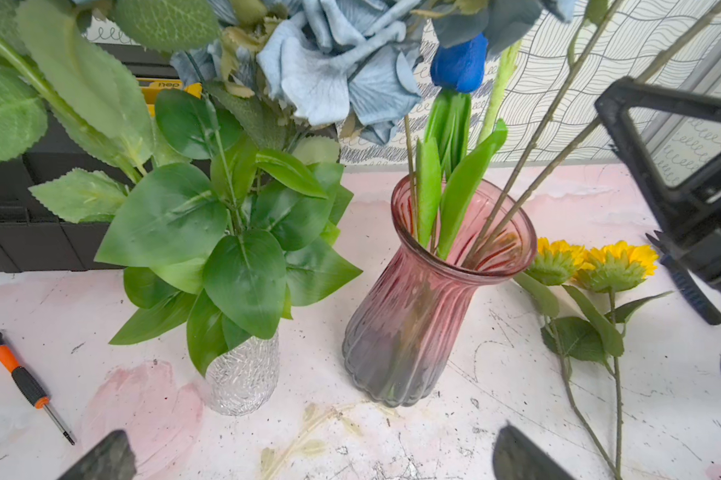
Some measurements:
Operator: In top-left-origin pixel coordinates, would checking whether the y of the blue bud exceeds the y of the pink vase return true?
A) yes
B) no
Robot: B
Operator: Suppose the blue bud were carried across to the other side of the gripper. Would the gripper then be to the right of it, as the camera sees it?
A) no
B) yes
Robot: B
Operator: Cropping in from just one edge, from which edge, top or bottom, would the blue bud survive longer than the pink vase?
A) top
B) bottom
Robot: B
